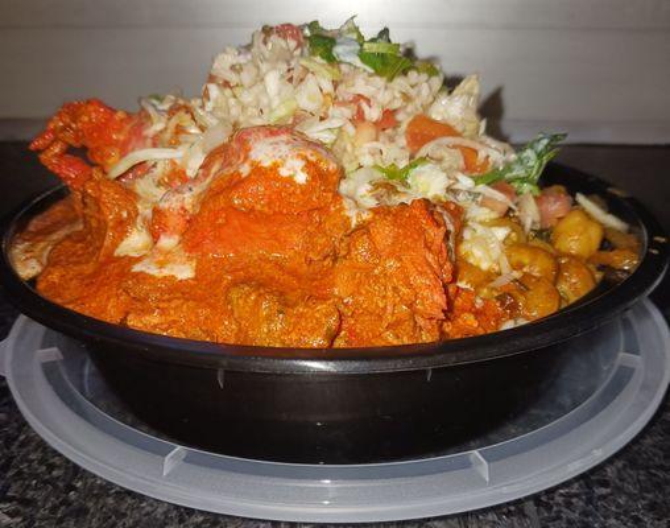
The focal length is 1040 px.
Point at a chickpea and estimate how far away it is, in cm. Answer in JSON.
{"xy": [577, 235], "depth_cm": 28.5}
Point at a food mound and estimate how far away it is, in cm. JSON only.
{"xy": [313, 205], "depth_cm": 25.6}
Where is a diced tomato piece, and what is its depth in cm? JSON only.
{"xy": [435, 131], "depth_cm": 28.7}
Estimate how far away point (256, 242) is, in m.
0.25
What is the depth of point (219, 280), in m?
0.25
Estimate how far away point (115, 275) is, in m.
0.26
